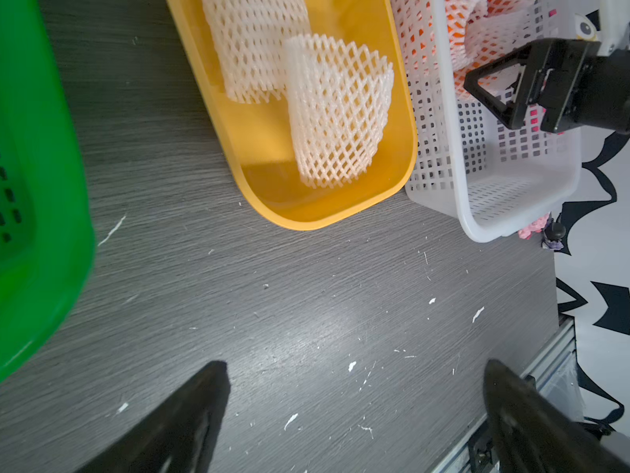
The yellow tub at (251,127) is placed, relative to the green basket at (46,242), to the right in this shot.
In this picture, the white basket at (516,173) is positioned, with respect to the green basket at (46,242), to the right.
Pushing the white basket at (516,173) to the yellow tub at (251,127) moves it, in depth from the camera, closer
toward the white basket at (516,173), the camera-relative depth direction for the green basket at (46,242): farther
